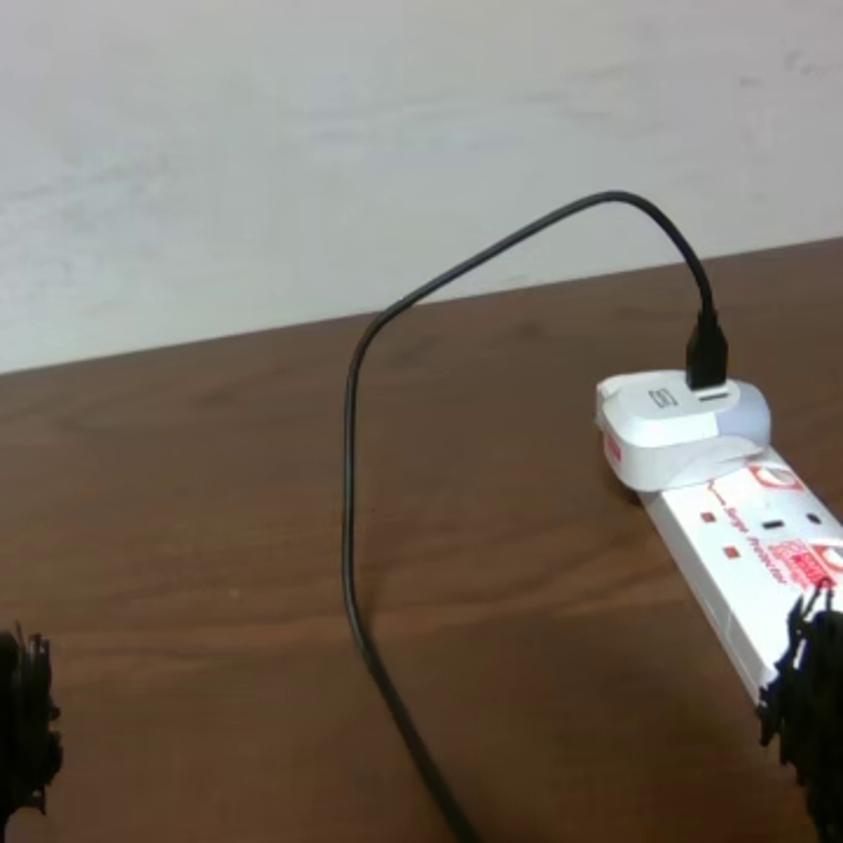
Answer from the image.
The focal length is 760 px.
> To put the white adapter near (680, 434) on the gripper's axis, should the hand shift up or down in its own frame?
down
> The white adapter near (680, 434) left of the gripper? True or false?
false
